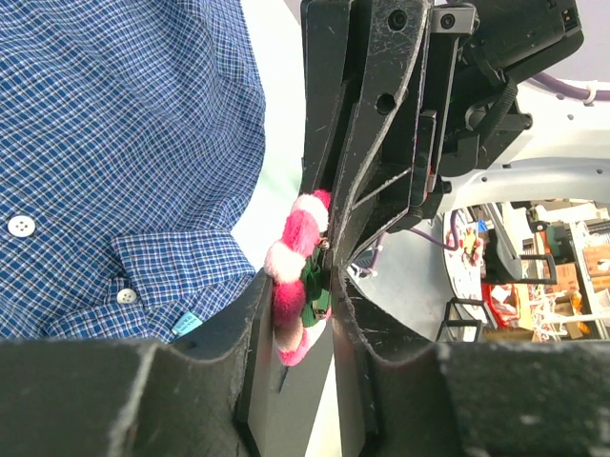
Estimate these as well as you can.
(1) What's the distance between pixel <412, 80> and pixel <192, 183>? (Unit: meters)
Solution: ~0.229 m
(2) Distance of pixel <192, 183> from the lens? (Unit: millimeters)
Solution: ~336 mm
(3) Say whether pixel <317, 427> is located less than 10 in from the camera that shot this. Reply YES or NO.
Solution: NO
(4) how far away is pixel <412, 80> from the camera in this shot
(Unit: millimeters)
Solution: ~168 mm
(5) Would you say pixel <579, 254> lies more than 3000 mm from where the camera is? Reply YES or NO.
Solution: YES
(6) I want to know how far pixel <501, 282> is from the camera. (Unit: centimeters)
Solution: ~192.7 cm
